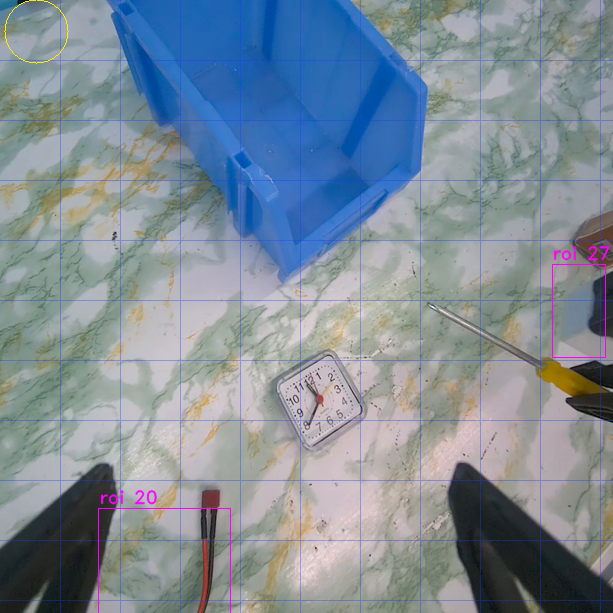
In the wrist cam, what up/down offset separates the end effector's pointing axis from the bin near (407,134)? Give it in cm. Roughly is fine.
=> 7 up
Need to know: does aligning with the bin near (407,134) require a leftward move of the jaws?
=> nope
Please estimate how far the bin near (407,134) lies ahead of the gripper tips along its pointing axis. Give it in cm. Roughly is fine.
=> 24
